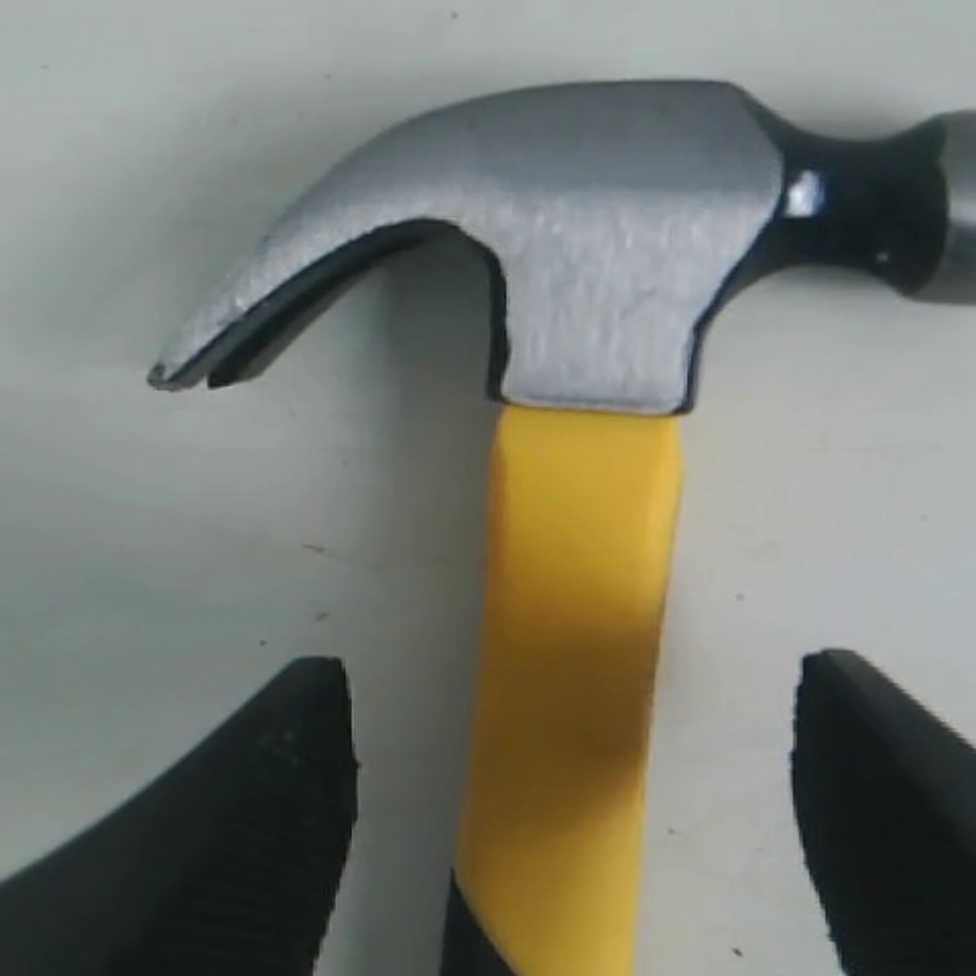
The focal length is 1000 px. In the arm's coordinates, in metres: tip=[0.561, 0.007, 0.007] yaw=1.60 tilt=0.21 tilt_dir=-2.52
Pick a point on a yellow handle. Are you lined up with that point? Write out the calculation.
Yellow handle: at (568, 674)
Going straight down, the gripper lands at: (579, 718)
Error right in the image ≈ -0.001 m
Error up in the image ≈ 0.005 m
Image right, in the arm's axes = (cos(yaw), sin(yaw)) = (cos(1.60), sin(1.60)) = (-0.029, 1.000)
Image up, in the arm's axes = (-sin(yaw), cos(yaw)) = (-1.000, -0.029)
Move = error right × image right + error up × image up = -0.001 × (-0.029, 1.000) + 0.005 × (-1.000, -0.029) = (-0.005, -0.001) m
Goal = tip + move = (0.561, 0.007) + (-0.005, -0.001) = (0.556, 0.006) m
Distance to move = √((-0.005)² + (-0.001)²) = 0.005 m
Lined up (within 0.02 m)? 0.005 < 0.02, so yes
